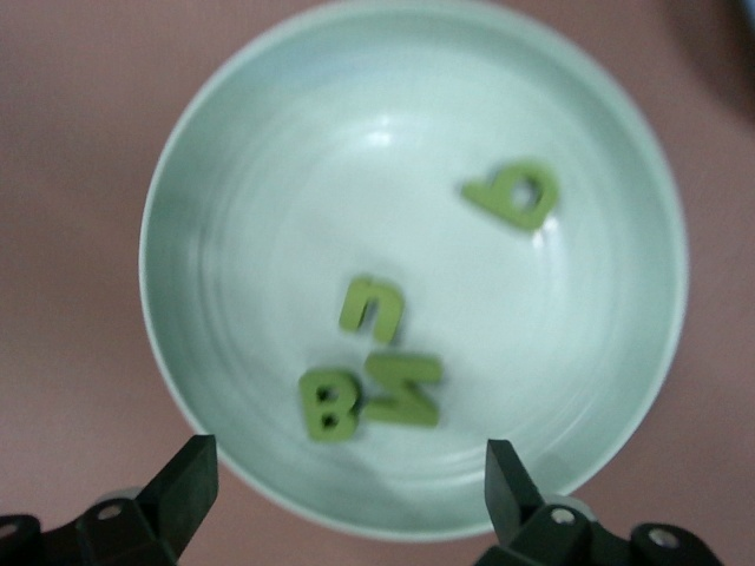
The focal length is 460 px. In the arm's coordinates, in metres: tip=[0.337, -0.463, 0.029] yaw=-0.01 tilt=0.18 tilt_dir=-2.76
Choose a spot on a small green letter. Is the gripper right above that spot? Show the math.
Small green letter: at (328, 392)
Spot straight below the gripper: (368, 424)
Offset right in the image ~ -0.017 m
Offset up in the image ~ 0.014 m
Image right, in the arm's axes = (cos(yaw), sin(yaw)) = (cos(-0.01), sin(-0.01)) = (1.000, -0.010)
Image up, in the arm's axes = (-sin(yaw), cos(yaw)) = (0.010, 1.000)
Move = offset right * image right + offset up * image up = -0.017 * (1.000, -0.010) + 0.014 * (0.010, 1.000) = (-0.017, 0.014) m
New position = tip + move = (0.337, -0.463) + (-0.017, 0.014) = (0.320, -0.449) m
Length of the move = sqrt((-0.017)**2 + 0.014**2) = 0.022 m
Lined up (within 0.02 m)? 0.022 >= 0.02, so no
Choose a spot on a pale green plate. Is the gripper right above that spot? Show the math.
Pale green plate: at (315, 165)
Spot straight below the gripper: (368, 424)
Offset right in the image ~ -0.018 m
Offset up in the image ~ 0.106 m
Image right, in the arm's axes = (cos(yaw), sin(yaw)) = (cos(-0.01), sin(-0.01)) = (1.000, -0.010)
Image up, in the arm's axes = (-sin(yaw), cos(yaw)) = (0.010, 1.000)
Move = offset right * image right + offset up * image up = -0.018 * (1.000, -0.010) + 0.106 * (0.010, 1.000) = (-0.017, 0.106) m
New position = tip + move = (0.337, -0.463) + (-0.017, 0.106) = (0.320, -0.357) m
Length of the move = sqrt((-0.017)**2 + 0.106**2) = 0.107 m
Lined up (within 0.02 m)? 0.107 >= 0.02, so no
